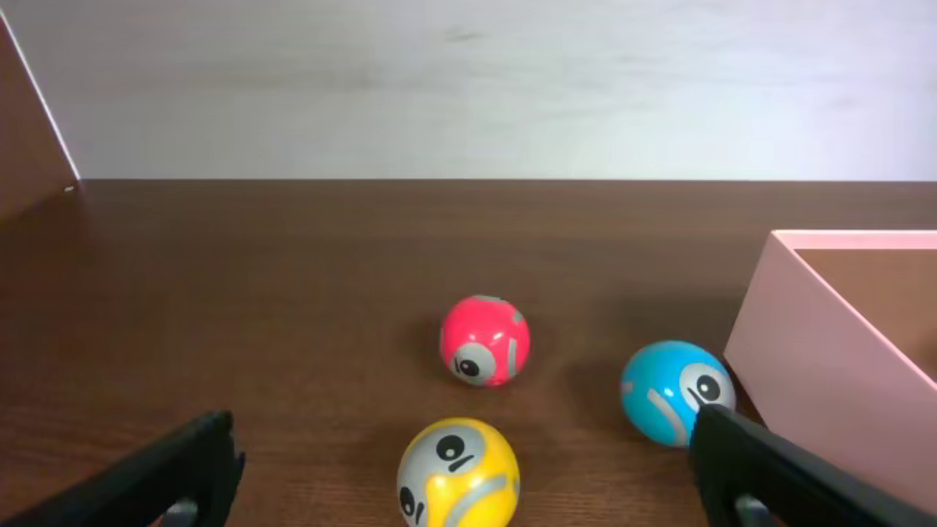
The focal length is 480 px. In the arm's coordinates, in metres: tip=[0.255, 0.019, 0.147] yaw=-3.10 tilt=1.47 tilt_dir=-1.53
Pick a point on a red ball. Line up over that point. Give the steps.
Red ball: pixel (486, 334)
Where the gripper would land: below the picture
Error right in the picture ≈ 0.010 m
Error up in the picture ≈ 0.160 m
Picture right, in the arm's axes = (cos(yaw), sin(yaw)) = (cos(-3.10), sin(-3.10)) = (-0.999, -0.042)
Picture up, in the arm's axes = (-sin(yaw), cos(yaw)) = (0.042, -0.999)
Move = error right × picture right + error up × picture up = 0.010 × (-0.999, -0.042) + 0.160 × (0.042, -0.999) = (-0.003, -0.160) m
New position = tip + move = (0.255, 0.019) + (-0.003, -0.160) = (0.252, -0.141) m
Length of the move = √((-0.003)² + (-0.160)²) = 0.160 m
Lined up to begin with (within 0.02 m)? 0.160 ≥ 0.02, so no
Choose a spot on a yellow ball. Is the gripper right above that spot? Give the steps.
Yellow ball: pixel (460, 473)
Where the gripper would land: below the picture
Error right in the picture ≈ -0.004 m
Error up in the picture ≈ 0.060 m
Picture right, in the arm's axes = (cos(yaw), sin(yaw)) = (cos(-3.10), sin(-3.10)) = (-0.999, -0.042)
Picture up, in the arm's axes = (-sin(yaw), cos(yaw)) = (0.042, -0.999)
Move = error right × picture right + error up × picture up = -0.004 × (-0.999, -0.042) + 0.060 × (0.042, -0.999) = (0.007, -0.060) m
New position = tip + move = (0.255, 0.019) + (0.007, -0.060) = (0.262, -0.041) m
Length of the move = √(0.007² + (-0.060)²) = 0.060 m
Lined up (within 0.02 m)? 0.060 ≥ 0.02, so no
